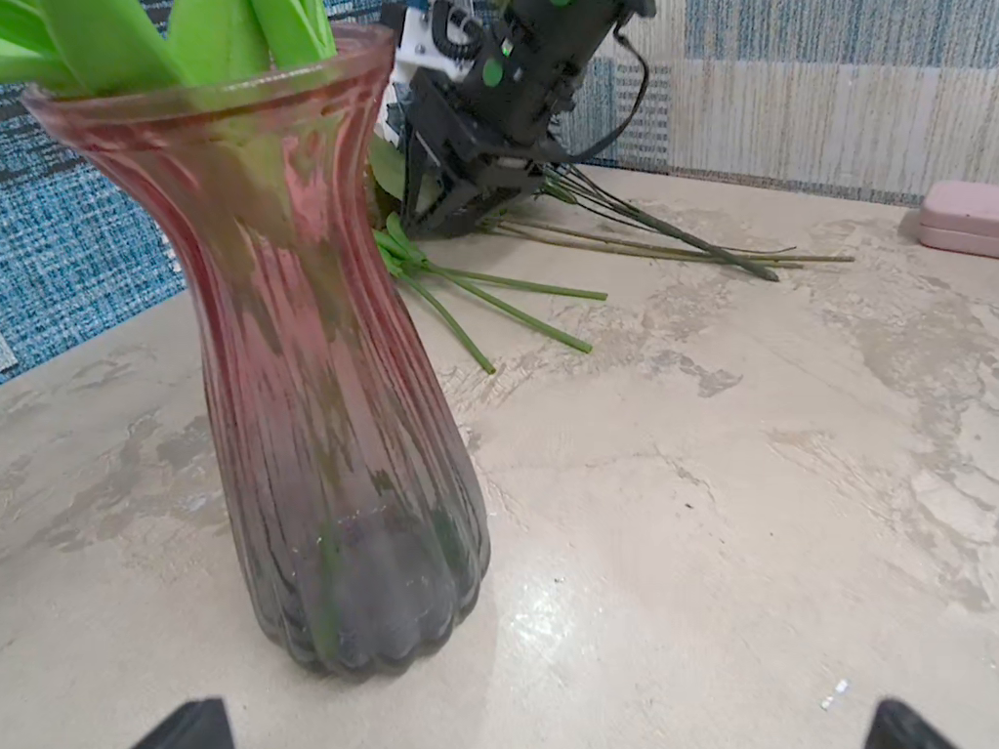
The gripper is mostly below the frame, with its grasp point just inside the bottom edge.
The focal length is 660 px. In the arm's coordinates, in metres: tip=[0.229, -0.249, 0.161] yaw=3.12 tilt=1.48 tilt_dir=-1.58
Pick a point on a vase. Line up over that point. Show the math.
Vase: at (346, 468)
Spot straight below the gripper: below the image
Offset right in the image ≈ -0.070 m
Offset up in the image ≈ 0.123 m
Image right, in the arm's axes = (cos(yaw), sin(yaw)) = (cos(3.12), sin(3.12)) = (-1.000, 0.022)
Image up, in the arm's axes = (-sin(yaw), cos(yaw)) = (-0.022, -1.000)
Move = offset right · image right + offset up · image up = -0.070 · (-1.000, 0.022) + 0.123 · (-0.022, -1.000) = (0.067, -0.125) m
Target = tip + move = (0.229, -0.249) + (0.067, -0.125) = (0.296, -0.374) m
Distance to move = √(0.067² + (-0.125)²) = 0.142 m
Lined up before moving (within 0.02 m)? 0.142 ≥ 0.02, so no
